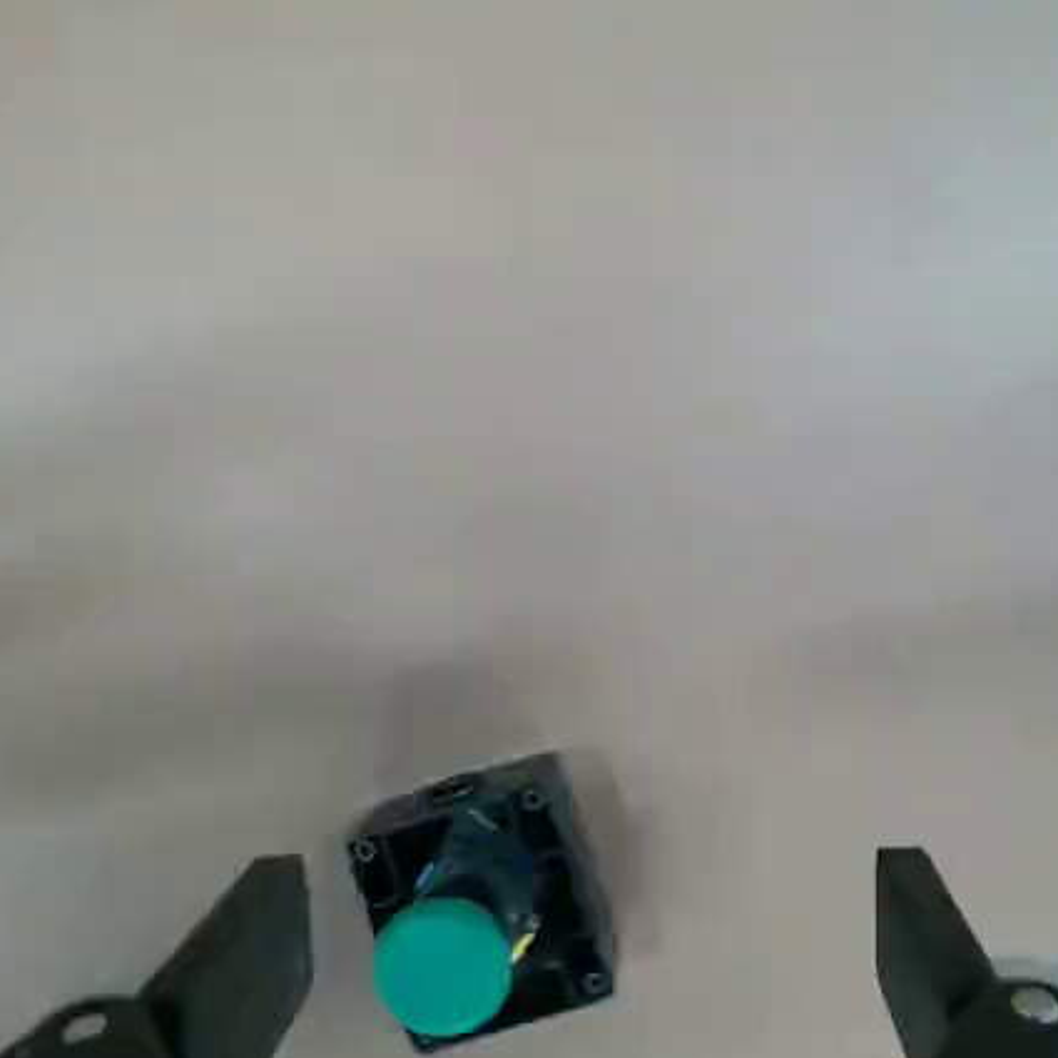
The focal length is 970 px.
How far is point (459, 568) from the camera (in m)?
0.344
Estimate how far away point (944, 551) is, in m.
0.339
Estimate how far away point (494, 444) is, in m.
0.342
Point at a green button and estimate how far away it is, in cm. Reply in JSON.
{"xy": [444, 957], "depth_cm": 26.7}
